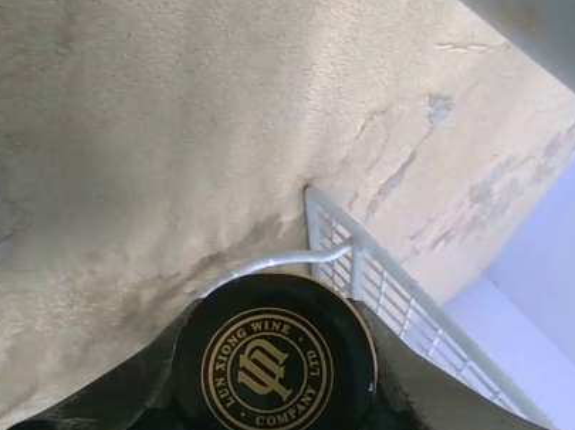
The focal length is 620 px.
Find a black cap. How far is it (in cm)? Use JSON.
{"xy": [276, 373], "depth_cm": 9.3}
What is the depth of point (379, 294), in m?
0.204
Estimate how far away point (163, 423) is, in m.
0.083
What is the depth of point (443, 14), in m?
0.182
